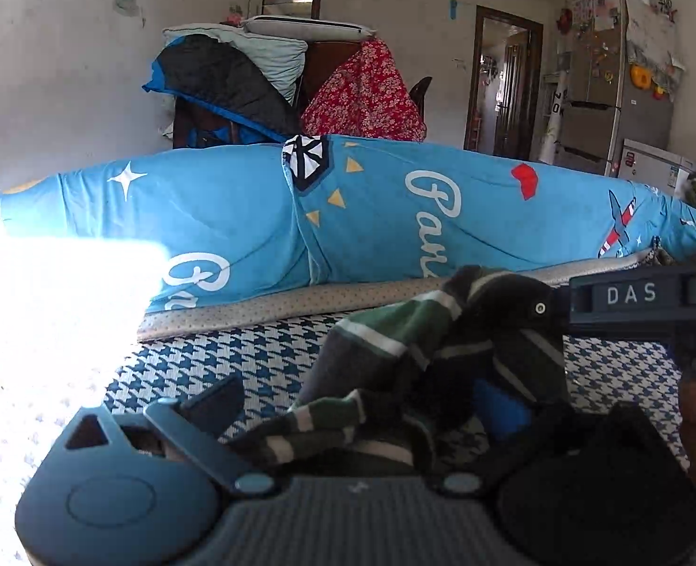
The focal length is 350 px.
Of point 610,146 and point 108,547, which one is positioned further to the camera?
point 610,146

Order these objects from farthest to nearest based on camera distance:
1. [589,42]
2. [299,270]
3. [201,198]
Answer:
1. [589,42]
2. [299,270]
3. [201,198]

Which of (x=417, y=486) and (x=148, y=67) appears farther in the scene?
(x=148, y=67)

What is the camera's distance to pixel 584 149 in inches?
73.15

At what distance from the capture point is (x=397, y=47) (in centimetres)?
313.1

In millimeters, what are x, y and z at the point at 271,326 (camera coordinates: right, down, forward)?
(-80, 45, 359)

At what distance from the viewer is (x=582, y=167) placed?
1.911 m

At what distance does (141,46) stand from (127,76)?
159mm

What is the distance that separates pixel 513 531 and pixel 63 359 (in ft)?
1.314

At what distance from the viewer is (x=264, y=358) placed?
314mm

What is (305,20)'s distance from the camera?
3.058 feet

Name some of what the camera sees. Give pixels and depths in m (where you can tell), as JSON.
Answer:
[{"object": "rolled blue quilt", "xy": [374, 207], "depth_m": 0.401}, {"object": "dark striped garment", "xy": [398, 340]}, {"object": "fridge", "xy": [615, 89], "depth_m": 1.426}, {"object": "houndstooth mat", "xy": [237, 363], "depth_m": 0.305}]

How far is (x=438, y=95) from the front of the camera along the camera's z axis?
3.380 metres

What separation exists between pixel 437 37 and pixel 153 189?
3946 mm

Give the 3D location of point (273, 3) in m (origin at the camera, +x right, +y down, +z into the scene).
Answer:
(-0.846, -3.111, 2.929)

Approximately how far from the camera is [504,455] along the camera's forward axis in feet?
0.219

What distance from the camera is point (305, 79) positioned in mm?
1106

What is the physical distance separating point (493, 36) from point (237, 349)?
4563mm
